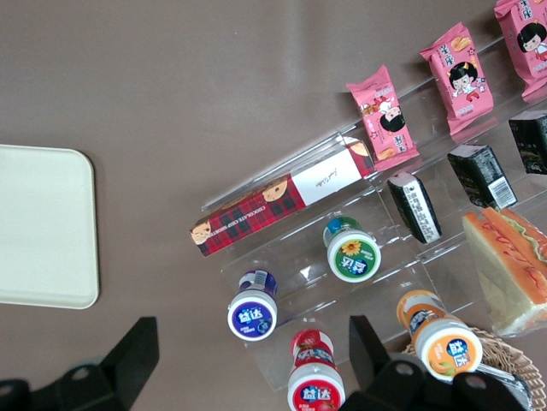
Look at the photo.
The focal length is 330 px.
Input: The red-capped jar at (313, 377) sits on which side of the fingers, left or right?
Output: Right
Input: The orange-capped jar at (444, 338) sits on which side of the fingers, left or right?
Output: Right
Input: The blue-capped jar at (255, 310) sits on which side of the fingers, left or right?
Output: Left
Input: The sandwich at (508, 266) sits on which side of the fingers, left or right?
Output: Right
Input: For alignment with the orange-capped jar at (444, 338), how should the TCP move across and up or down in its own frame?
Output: Right by 15.9 centimeters, down by 8.2 centimeters
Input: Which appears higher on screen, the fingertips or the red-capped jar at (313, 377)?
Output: The fingertips
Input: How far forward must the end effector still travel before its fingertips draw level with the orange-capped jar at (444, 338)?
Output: 12.8 centimeters
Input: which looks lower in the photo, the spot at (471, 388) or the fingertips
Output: The spot at (471, 388)
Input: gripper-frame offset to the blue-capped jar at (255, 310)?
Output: Left by 1.6 centimeters, down by 8.7 centimeters, forward by 19.6 centimeters
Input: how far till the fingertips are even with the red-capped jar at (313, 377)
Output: 13.7 centimeters
